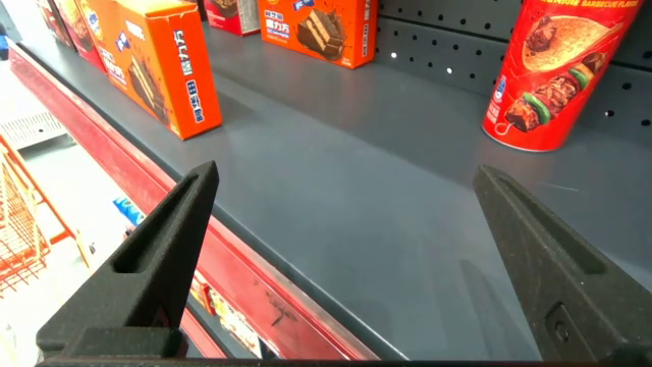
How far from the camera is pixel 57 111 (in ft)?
1.268

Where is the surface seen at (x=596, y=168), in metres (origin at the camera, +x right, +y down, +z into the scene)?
(0.227, -0.011, 0.272)

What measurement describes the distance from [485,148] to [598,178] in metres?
0.088

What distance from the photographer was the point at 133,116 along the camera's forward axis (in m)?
0.323

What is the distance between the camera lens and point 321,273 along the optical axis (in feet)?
0.637

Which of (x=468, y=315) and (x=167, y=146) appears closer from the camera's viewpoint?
(x=468, y=315)

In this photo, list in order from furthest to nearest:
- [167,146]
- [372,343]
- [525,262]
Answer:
[167,146] > [372,343] > [525,262]

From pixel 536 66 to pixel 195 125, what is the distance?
0.901ft

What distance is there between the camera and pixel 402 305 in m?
0.181

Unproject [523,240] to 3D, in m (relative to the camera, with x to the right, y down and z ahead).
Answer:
(0.056, 0.016, 0.092)

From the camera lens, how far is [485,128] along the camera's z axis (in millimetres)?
306

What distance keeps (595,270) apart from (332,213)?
0.535 ft

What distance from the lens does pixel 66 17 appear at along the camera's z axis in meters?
0.392

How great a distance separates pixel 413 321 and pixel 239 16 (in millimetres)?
471

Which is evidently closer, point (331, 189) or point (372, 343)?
point (372, 343)

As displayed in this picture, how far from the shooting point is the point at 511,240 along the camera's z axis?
9.9 centimetres

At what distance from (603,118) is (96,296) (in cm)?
40.2

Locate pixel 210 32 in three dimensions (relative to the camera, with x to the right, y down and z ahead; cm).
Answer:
(-17.8, -23.3, 51.1)

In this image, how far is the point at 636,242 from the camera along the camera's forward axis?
0.711 ft

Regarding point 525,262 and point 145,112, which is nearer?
point 525,262

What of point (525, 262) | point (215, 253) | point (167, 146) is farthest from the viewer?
point (167, 146)

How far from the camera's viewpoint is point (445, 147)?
0.288m

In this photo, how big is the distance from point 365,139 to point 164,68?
0.169m
